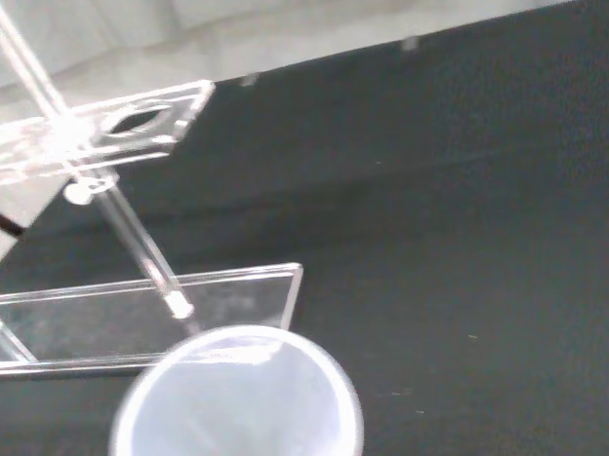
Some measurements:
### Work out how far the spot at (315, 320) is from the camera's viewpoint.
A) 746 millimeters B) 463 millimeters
B

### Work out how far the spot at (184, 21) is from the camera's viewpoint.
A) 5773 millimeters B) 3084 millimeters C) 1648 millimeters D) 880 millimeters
D

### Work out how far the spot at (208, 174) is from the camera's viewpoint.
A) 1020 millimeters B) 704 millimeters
B

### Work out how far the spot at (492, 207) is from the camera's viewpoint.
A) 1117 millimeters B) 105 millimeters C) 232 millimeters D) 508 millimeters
D

